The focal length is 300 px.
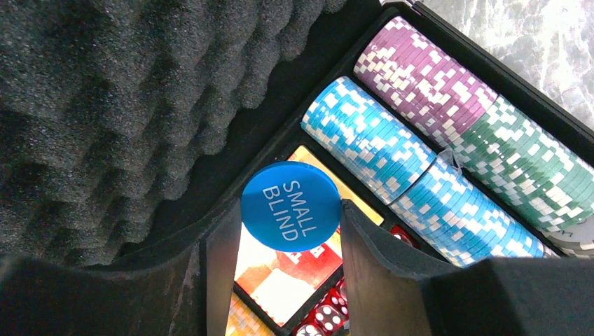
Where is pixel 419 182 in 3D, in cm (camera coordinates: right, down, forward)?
(5.9, 0.8, 15.4)

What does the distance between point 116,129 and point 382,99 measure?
13.1 centimetres

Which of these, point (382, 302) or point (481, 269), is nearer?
point (481, 269)

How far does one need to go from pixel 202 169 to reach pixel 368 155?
9.4 cm

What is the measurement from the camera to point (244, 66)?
14.4 cm

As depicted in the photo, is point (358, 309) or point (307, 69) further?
point (307, 69)

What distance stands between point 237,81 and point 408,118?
0.094 metres

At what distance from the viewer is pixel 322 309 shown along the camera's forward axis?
18.0cm

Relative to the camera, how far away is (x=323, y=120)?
16.4 cm

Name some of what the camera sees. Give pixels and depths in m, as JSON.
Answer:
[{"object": "cyan chips", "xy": [379, 150], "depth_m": 0.157}, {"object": "card deck", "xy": [290, 276], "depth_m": 0.183}]

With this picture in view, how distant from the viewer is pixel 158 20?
9.6 cm

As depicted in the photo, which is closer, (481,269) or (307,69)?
(481,269)

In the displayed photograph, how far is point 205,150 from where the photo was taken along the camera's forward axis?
0.559ft

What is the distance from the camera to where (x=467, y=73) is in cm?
15.4

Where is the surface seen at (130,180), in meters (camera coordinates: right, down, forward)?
(-0.079, 0.006, 0.138)

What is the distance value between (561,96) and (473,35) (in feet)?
0.213

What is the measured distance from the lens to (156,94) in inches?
4.55

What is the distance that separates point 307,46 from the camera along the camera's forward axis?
167 mm
